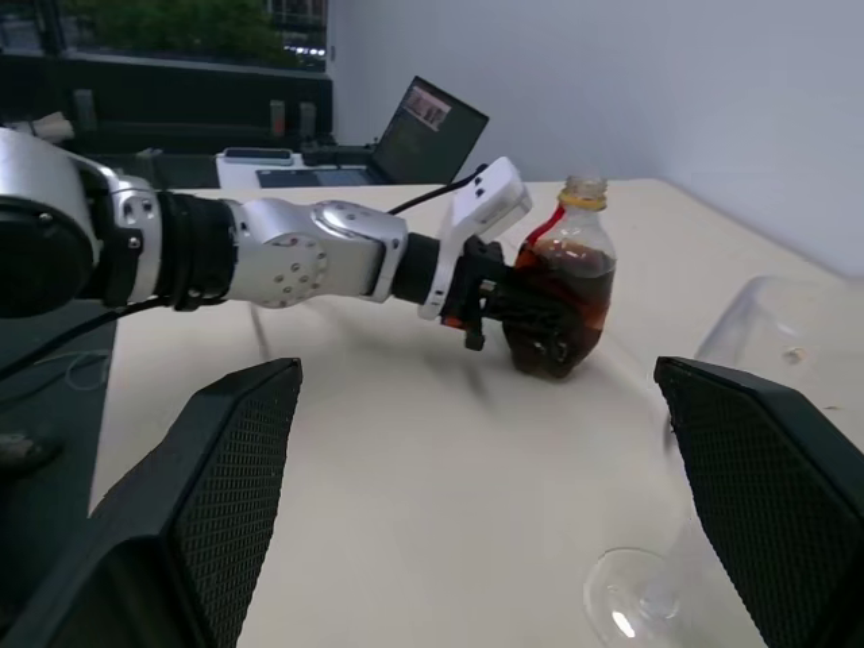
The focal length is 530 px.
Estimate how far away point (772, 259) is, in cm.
65.2
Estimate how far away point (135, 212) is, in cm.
26.5
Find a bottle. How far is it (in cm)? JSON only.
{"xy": [564, 262], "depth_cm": 35.4}
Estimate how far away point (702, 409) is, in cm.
8.8
